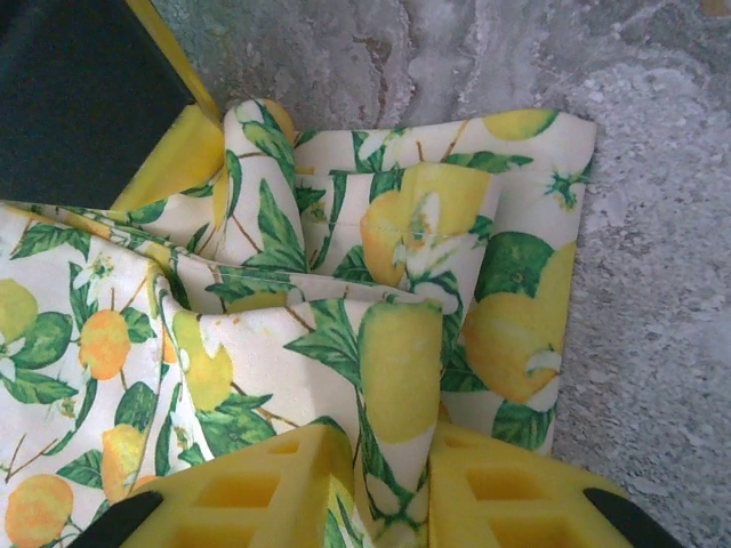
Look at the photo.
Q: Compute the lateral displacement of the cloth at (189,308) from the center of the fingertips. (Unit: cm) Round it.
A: left by 5 cm
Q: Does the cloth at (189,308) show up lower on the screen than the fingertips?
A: no
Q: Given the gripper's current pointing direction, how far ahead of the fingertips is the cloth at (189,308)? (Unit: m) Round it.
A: about 0.03 m
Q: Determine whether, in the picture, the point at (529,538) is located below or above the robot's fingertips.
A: below
